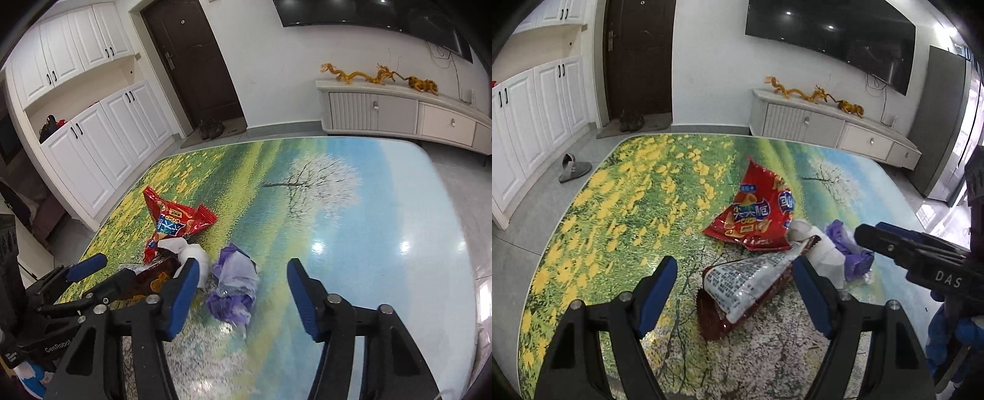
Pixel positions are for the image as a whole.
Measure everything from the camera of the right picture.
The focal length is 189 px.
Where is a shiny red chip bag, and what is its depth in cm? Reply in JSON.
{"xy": [753, 215], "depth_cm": 16.9}
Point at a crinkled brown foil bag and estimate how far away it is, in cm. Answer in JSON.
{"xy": [744, 292], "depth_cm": 10.7}
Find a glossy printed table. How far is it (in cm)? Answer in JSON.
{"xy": [621, 197], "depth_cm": 20.7}
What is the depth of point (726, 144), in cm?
31.9
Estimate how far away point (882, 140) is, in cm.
114.1
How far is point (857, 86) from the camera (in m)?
1.082
